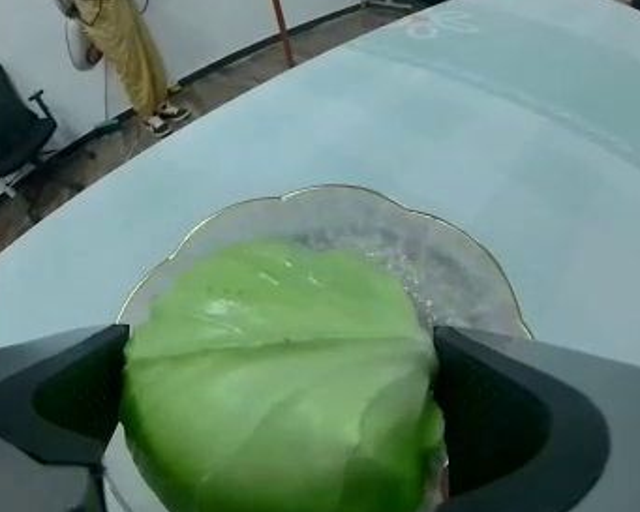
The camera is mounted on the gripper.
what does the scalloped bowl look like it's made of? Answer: it looks like clear glass or see-through plastic.
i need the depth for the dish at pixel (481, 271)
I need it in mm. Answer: 123 mm
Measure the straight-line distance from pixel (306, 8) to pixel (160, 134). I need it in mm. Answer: 1798 mm
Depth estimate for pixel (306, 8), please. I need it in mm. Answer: 1960 mm
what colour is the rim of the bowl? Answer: gold
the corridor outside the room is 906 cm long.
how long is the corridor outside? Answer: 906 cm
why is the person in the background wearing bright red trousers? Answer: the trousers aren't red, they're a tan or khaki colour.
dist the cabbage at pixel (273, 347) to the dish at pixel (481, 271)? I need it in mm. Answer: 96 mm
